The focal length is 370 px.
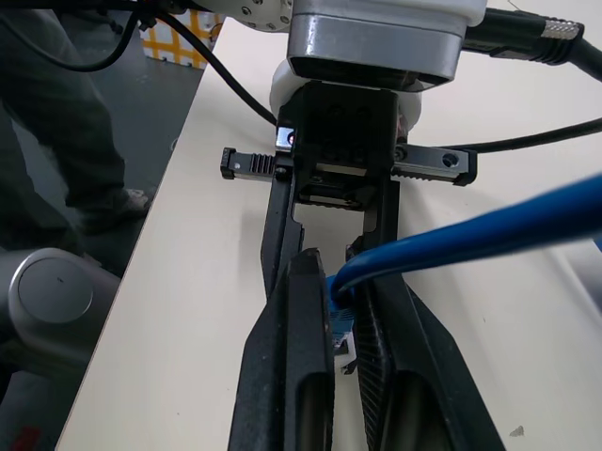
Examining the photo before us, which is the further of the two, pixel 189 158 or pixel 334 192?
pixel 189 158

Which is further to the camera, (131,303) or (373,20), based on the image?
(131,303)

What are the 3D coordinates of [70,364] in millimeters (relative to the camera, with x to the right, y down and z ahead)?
(-177, 109, 289)

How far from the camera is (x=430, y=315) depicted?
0.228 feet

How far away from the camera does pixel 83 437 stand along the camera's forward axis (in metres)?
0.130

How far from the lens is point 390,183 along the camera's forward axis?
136mm

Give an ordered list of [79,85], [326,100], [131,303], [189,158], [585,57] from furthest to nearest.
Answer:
[79,85] → [189,158] → [131,303] → [326,100] → [585,57]

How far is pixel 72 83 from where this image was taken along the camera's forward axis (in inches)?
28.03

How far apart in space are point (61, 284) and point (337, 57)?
30.0cm

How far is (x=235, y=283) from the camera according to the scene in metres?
0.173

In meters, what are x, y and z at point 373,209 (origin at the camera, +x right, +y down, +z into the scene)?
(0.030, -0.006, 0.141)

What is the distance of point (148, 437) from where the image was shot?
0.131m

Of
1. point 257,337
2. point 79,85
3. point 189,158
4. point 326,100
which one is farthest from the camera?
point 79,85

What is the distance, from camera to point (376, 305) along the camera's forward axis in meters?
0.070

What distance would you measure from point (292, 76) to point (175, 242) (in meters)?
0.101

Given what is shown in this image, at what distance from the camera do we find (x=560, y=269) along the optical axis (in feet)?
0.619

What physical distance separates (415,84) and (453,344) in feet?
0.203

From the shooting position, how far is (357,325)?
0.077m

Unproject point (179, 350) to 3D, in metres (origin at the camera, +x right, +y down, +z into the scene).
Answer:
(-0.048, 0.051, 0.152)

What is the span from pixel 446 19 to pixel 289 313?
0.067 m

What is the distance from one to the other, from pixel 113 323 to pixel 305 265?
11.5 cm

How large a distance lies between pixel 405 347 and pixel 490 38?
0.247ft

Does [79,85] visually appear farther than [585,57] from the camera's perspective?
Yes
